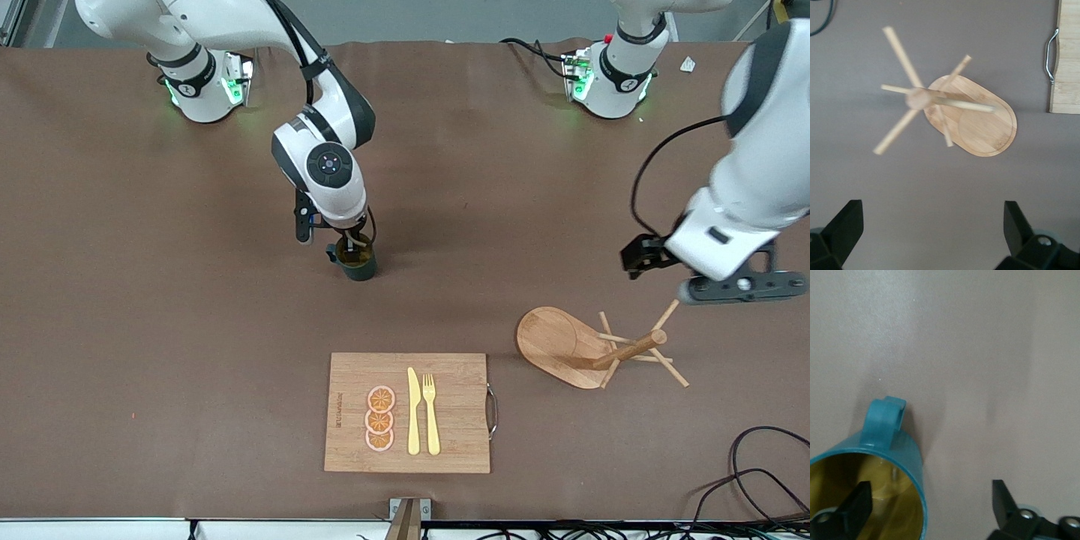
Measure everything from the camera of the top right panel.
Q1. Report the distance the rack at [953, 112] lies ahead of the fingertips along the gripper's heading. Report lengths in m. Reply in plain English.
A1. In the pointing direction, the distance still to close between the jaws and the rack at [953, 112] is 0.374 m.

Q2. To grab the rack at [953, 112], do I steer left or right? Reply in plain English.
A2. The lateral correction needed for the rack at [953, 112] is to the right.

